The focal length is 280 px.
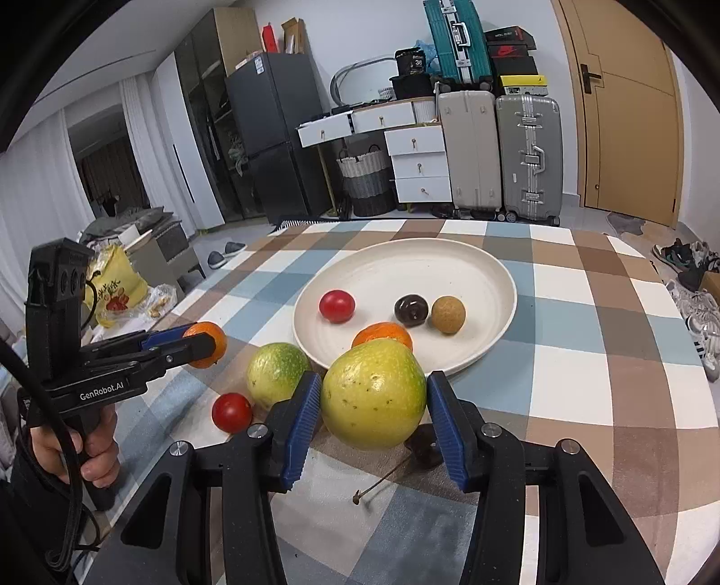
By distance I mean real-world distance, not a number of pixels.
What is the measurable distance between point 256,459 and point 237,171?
3.00 m

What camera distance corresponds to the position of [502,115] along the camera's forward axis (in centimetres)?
110.9

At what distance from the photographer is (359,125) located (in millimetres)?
1525

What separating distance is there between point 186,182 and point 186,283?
1933mm

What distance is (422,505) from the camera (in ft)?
0.44

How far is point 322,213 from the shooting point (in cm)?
217.5

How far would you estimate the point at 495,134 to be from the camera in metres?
1.21

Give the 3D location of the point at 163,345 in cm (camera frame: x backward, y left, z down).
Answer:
(-13.2, 13.0, 2.1)

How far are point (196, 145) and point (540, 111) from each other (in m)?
3.33

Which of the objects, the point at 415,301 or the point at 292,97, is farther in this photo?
the point at 292,97

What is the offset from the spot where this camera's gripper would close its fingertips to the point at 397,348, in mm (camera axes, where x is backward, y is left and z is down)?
(5, -10, -19)

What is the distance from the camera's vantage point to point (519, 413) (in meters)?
0.16

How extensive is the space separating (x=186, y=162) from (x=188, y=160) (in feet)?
0.21

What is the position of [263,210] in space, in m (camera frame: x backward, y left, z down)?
(-2.434, 1.092, -0.985)

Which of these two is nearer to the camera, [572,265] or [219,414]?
[219,414]

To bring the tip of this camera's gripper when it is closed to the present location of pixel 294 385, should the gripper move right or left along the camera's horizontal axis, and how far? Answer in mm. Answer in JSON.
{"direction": "left", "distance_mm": 58}

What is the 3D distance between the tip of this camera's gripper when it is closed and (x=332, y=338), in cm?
14.1

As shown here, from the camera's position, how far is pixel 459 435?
75 mm

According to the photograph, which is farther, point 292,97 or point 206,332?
point 292,97

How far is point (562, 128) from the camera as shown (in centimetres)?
128.4

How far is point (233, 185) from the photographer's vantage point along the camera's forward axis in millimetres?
2474

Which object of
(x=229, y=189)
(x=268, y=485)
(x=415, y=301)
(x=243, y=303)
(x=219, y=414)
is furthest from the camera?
(x=229, y=189)

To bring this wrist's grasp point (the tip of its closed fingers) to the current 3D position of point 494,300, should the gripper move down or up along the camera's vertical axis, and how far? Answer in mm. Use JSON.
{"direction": "up", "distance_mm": 47}

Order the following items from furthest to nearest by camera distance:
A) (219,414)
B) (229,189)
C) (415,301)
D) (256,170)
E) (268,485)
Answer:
(229,189) > (256,170) > (415,301) > (219,414) > (268,485)

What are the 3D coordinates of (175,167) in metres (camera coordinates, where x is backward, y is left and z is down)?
(-2.519, 2.578, -1.859)

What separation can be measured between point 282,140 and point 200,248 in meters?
1.56

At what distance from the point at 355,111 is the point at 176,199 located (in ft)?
9.34
